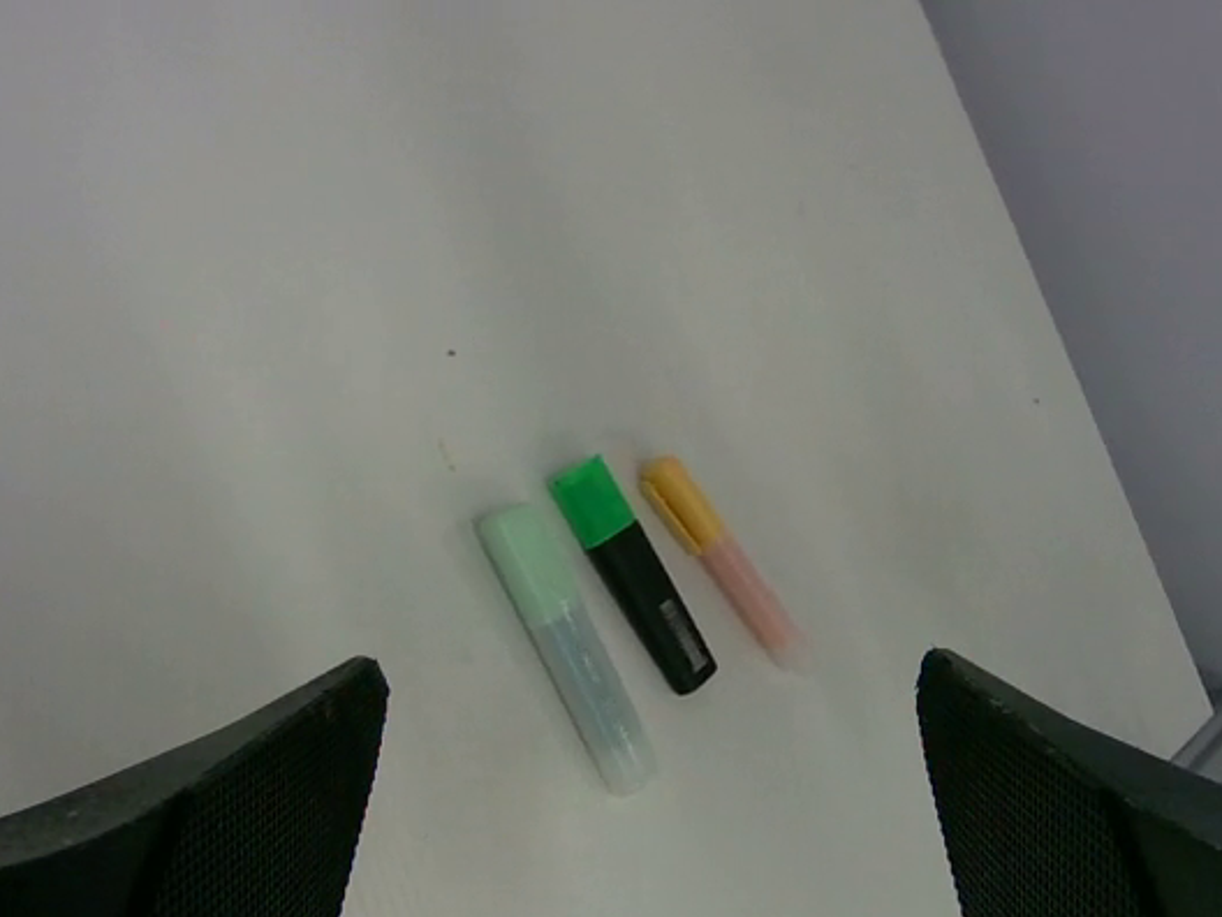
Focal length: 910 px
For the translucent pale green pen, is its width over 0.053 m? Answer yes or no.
No.
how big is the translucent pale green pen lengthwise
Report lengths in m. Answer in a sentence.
In real life, the translucent pale green pen is about 0.121 m long.
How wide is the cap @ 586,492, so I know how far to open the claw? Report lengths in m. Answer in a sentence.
In reality, the cap @ 586,492 is 0.025 m wide.
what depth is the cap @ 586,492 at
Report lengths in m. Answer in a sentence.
The distance from the camera to the cap @ 586,492 is 0.368 m.
